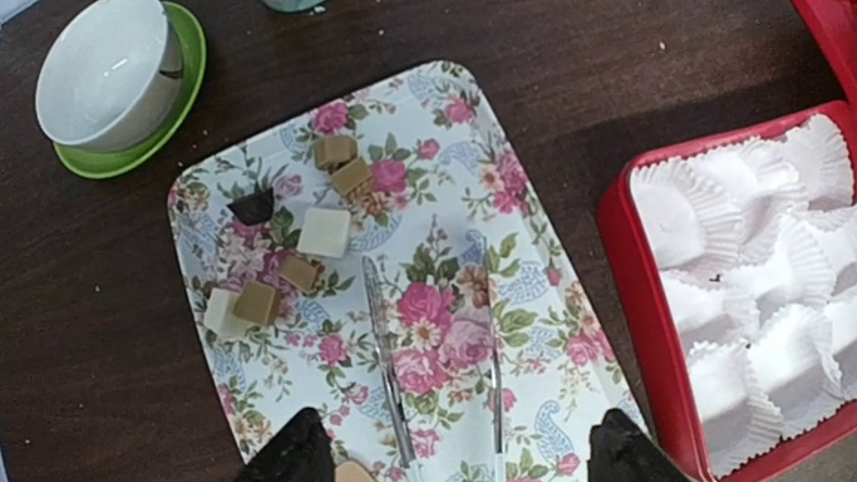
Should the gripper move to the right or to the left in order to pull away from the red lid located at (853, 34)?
left
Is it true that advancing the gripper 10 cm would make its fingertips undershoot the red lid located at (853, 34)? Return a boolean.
true
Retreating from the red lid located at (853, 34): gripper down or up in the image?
down
